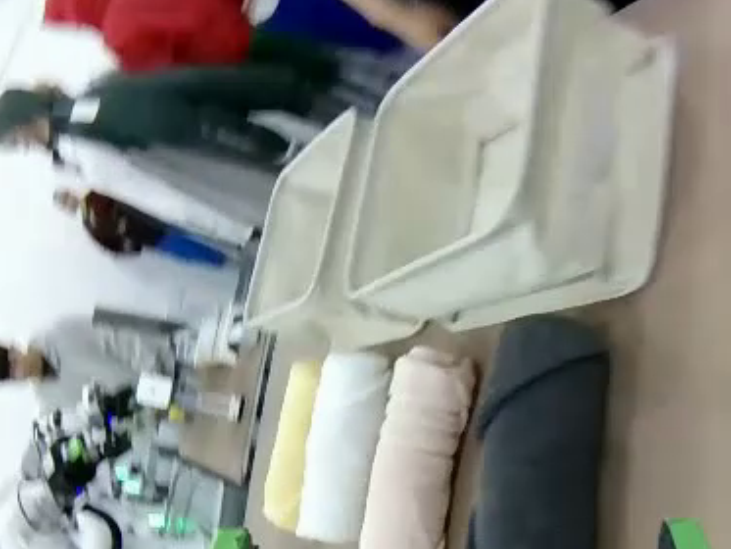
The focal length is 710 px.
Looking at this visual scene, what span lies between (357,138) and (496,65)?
18.0 cm

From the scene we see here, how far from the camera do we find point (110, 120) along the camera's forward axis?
1.977m

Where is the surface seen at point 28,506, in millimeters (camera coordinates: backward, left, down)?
(-1011, 551, 349)

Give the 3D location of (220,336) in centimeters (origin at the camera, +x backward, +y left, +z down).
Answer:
(-261.6, 54.4, 22.1)

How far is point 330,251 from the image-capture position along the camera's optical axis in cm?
71.4

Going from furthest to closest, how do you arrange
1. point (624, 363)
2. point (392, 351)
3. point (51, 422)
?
point (51, 422)
point (392, 351)
point (624, 363)

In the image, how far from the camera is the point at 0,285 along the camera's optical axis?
13.553ft

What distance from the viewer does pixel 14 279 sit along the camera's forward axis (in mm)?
4183

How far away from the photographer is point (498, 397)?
0.455 m

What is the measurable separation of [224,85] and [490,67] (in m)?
1.619

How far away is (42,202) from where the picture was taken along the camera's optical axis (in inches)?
171.93

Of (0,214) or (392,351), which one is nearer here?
(392,351)

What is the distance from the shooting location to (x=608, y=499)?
44.4 cm

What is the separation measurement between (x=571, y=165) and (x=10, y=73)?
4861mm

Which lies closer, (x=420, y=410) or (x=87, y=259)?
(x=420, y=410)

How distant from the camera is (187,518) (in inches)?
98.04

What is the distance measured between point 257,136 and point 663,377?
5.919ft

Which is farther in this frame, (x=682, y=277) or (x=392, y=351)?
(x=392, y=351)

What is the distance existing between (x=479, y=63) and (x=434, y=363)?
276mm

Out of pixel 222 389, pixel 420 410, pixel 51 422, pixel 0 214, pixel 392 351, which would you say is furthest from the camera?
pixel 0 214

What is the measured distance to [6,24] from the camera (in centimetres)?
440.1

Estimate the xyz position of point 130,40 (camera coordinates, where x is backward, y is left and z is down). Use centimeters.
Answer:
(-228.2, 82.0, -81.1)

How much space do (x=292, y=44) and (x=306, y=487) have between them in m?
2.062
